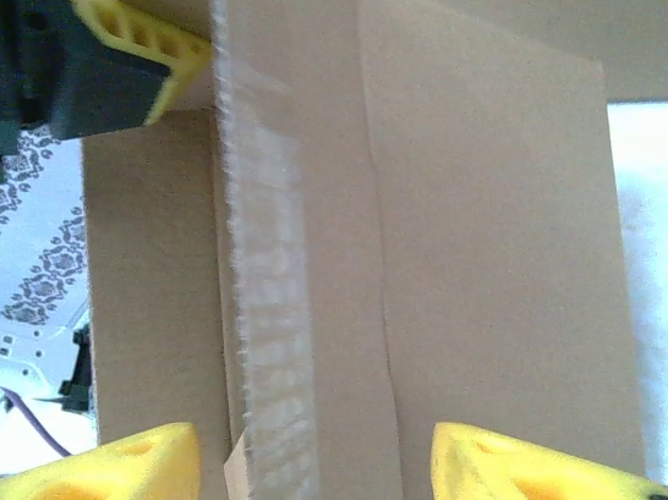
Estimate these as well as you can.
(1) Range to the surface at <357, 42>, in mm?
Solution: 152 mm
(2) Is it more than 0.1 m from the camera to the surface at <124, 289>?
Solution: Yes
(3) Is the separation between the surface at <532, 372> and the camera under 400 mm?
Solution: Yes
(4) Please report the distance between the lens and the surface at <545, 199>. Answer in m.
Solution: 0.200 m
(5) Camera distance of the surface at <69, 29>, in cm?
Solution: 14.2 cm
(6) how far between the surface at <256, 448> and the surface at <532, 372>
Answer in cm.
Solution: 12.4 cm
